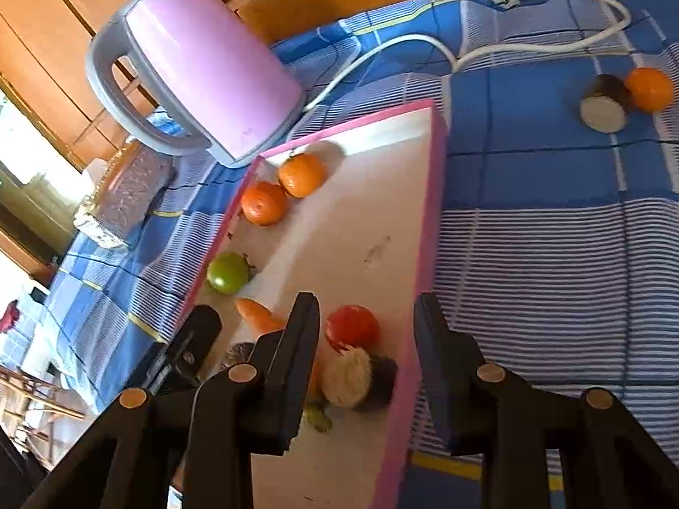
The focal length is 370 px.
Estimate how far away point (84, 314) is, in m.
0.454
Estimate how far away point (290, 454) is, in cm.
17.1
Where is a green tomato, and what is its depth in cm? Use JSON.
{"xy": [228, 273], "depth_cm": 26.9}
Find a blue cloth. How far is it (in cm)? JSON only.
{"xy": [672, 262], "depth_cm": 14.2}
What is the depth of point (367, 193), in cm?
28.4
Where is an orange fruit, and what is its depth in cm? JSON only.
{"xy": [301, 173], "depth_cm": 30.4}
